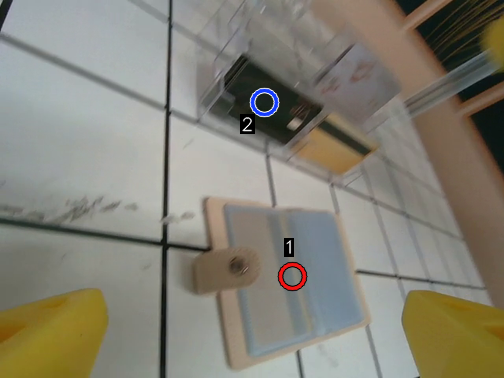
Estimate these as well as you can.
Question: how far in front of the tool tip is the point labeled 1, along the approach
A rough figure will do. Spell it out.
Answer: Four inches.

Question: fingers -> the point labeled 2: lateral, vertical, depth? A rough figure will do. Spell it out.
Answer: Right zero inches; up one inch; forward seven inches.

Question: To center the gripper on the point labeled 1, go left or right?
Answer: Right.

